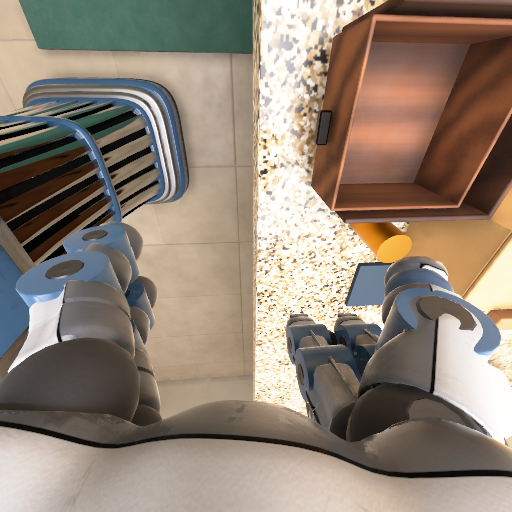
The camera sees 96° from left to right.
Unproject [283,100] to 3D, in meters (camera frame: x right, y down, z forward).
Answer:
(0.027, -0.150, 0.220)

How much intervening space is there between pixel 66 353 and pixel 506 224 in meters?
0.310

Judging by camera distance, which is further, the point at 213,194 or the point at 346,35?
the point at 213,194

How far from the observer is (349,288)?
38.0 cm

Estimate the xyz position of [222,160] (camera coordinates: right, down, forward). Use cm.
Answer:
(-16.5, -47.0, 112.1)

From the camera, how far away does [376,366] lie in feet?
0.203

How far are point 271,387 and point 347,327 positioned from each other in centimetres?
51.5

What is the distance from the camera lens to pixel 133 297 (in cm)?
10.5

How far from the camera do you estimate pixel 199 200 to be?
1231 millimetres

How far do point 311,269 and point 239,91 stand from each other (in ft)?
3.148

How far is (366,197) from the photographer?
0.737 feet

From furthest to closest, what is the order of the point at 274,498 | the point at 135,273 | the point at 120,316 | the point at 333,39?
the point at 333,39
the point at 135,273
the point at 120,316
the point at 274,498

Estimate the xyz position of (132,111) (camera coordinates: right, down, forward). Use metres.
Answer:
(-0.421, -0.493, 0.777)

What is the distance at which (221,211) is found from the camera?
1278 mm

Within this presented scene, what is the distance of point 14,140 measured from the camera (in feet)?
1.365

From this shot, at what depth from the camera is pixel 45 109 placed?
634 millimetres

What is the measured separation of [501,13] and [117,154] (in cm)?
77.3

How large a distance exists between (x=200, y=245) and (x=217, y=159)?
51.9 centimetres

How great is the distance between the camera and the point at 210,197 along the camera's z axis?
1226 mm

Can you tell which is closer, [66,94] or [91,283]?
[91,283]

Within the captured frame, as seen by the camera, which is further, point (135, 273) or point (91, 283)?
point (135, 273)

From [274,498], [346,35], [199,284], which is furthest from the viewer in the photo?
[199,284]

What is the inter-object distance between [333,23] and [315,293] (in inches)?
12.66
